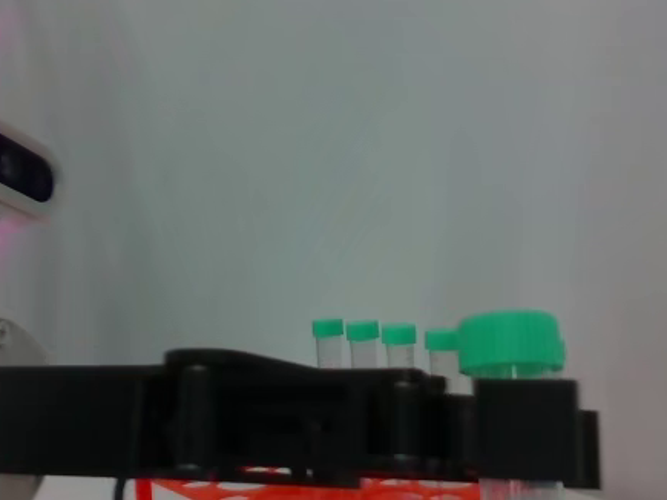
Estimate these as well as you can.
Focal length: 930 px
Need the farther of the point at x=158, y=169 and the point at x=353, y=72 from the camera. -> The point at x=158, y=169
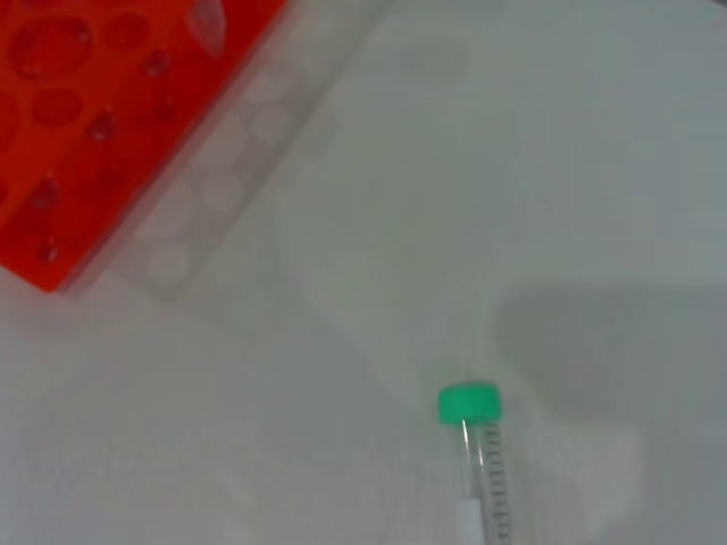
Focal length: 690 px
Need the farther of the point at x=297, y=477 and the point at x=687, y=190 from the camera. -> The point at x=687, y=190
